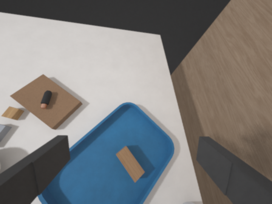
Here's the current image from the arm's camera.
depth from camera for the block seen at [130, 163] ~27.1 centimeters
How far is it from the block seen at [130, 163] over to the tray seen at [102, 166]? ~8.1 centimeters
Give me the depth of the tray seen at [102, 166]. ~28.5 centimeters
